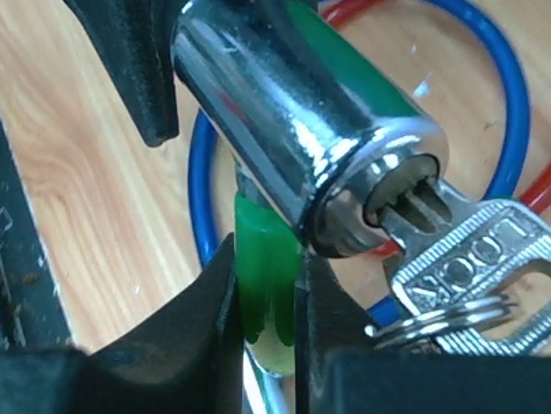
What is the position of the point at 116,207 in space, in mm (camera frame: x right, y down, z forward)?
(-86, 0, 324)

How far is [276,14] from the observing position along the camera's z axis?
0.266 ft

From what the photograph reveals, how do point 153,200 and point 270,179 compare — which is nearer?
point 270,179

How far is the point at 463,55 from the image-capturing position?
1.080 ft

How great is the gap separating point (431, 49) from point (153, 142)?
266 mm

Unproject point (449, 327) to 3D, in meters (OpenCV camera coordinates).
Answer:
(0.019, 0.013, 0.063)

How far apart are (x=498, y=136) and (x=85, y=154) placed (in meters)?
0.232

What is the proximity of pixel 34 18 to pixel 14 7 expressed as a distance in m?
0.020

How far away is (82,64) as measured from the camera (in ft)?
1.204

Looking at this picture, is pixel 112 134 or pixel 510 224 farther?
pixel 112 134

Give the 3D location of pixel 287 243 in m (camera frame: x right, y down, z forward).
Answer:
(0.002, 0.006, 0.101)

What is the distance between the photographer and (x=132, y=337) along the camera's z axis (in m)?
0.087

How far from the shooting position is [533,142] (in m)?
0.302

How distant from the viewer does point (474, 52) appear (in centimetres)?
32.9

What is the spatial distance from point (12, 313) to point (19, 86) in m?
0.143

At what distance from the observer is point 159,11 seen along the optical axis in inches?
3.50

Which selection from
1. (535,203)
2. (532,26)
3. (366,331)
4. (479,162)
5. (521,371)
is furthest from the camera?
(532,26)

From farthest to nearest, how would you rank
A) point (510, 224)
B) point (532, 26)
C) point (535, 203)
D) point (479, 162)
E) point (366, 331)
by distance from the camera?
point (532, 26) > point (479, 162) > point (535, 203) > point (366, 331) > point (510, 224)

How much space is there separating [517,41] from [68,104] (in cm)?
26.9

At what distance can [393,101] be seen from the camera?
0.068 metres

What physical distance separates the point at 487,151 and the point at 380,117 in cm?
26.0

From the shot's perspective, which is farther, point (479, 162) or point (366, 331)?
point (479, 162)

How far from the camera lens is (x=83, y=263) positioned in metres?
0.314
